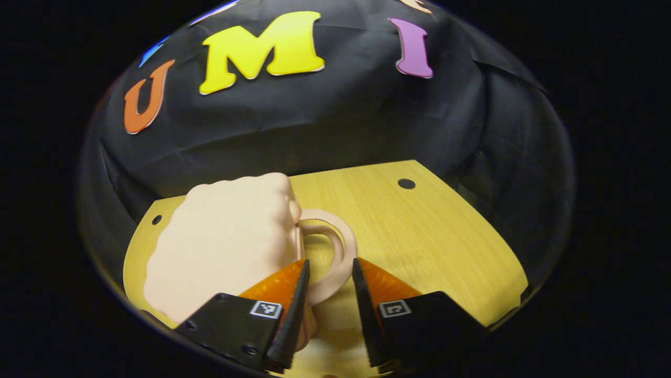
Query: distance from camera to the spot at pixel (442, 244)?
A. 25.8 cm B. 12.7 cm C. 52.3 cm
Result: A. 25.8 cm
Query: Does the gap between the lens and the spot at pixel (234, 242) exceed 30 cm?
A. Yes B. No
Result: B. No
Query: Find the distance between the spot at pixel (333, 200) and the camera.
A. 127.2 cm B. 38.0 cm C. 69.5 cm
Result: B. 38.0 cm
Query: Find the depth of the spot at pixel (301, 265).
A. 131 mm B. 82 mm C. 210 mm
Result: A. 131 mm
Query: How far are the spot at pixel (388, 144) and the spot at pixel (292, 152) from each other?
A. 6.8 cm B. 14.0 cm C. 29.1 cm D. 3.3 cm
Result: C. 29.1 cm
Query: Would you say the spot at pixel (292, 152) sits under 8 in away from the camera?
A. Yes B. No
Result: B. No
